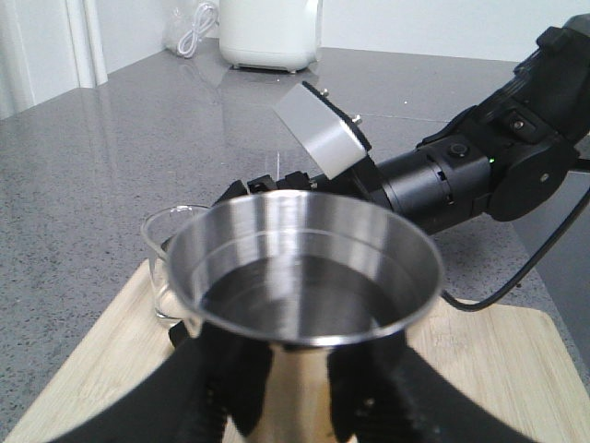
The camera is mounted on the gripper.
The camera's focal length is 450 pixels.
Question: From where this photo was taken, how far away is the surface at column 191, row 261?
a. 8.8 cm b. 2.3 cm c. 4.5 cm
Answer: a. 8.8 cm

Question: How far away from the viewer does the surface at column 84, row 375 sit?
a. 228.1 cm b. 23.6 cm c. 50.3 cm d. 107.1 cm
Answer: b. 23.6 cm

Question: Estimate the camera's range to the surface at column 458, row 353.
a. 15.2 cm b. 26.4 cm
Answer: b. 26.4 cm

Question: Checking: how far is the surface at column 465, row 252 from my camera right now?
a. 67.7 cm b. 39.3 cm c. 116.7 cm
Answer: b. 39.3 cm

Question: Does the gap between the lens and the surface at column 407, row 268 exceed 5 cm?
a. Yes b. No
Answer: a. Yes

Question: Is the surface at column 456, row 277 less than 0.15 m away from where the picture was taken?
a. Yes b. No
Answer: b. No

